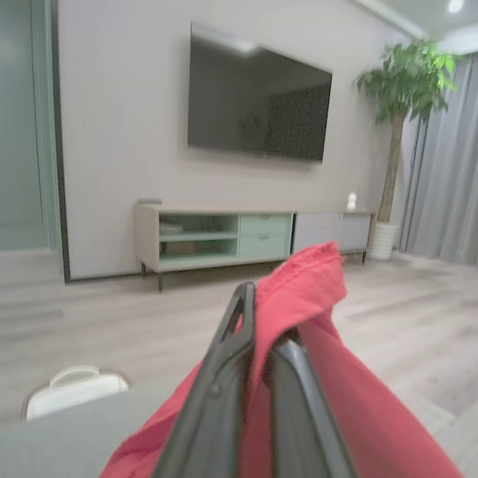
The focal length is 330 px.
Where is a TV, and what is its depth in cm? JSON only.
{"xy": [260, 95], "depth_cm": 226.6}
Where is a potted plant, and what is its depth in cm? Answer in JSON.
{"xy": [405, 72], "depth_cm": 261.3}
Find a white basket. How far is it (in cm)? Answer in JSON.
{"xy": [74, 392], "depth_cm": 84.5}
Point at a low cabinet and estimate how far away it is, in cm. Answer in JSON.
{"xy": [226, 235], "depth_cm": 209.7}
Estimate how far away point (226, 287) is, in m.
2.101
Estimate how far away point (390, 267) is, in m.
2.906
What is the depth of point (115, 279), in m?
2.136
